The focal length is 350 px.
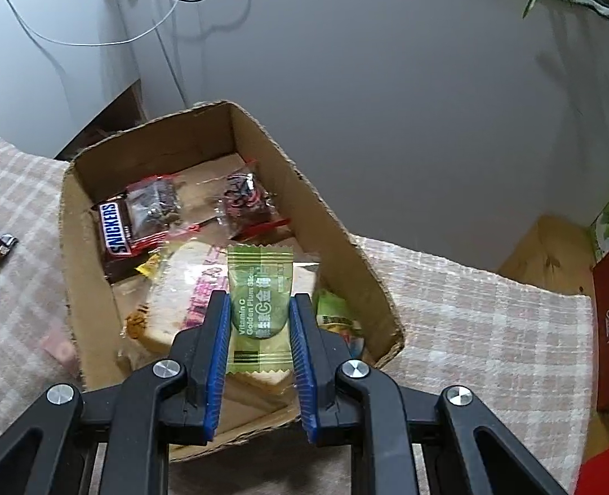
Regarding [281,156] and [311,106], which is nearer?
[281,156]

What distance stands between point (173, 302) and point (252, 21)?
0.526 metres

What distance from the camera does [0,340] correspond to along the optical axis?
210 mm

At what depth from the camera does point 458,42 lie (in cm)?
43.1

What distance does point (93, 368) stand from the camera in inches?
6.36

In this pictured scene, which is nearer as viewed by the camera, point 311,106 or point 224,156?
point 224,156

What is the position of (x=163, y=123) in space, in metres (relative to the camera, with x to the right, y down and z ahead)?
(-0.124, -0.110, 0.276)

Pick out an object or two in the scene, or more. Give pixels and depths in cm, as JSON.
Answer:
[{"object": "light green plum-slice packet", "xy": [259, 305], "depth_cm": 12.9}, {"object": "checked tablecloth", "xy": [468, 309], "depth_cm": 24.9}, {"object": "cardboard box", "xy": [372, 275], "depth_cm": 19.5}]

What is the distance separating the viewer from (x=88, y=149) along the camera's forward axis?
0.818 feet

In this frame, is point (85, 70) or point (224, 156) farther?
point (85, 70)

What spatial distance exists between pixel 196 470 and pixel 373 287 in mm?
160

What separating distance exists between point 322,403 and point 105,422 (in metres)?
0.049

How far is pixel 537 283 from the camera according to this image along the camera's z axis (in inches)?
22.63

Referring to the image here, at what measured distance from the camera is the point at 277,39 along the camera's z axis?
52.4cm

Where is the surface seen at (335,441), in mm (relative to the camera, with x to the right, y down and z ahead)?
(9, 45, 72)

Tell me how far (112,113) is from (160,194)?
0.647m

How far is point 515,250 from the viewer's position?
0.720 metres

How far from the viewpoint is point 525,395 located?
20.7 cm
